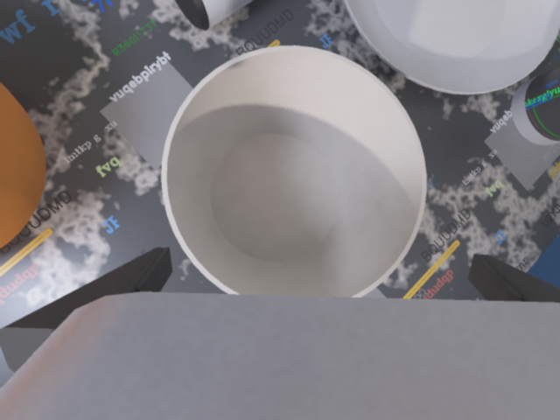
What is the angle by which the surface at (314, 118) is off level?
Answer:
77 deg.
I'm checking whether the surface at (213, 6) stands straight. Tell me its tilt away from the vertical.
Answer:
25 deg.
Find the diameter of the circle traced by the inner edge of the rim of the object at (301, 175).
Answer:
5.5 inches.
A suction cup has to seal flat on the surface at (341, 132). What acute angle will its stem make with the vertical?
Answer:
78 deg.
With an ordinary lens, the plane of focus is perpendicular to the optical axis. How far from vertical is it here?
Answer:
80 deg.
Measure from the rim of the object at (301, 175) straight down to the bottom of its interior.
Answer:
3.9 inches.
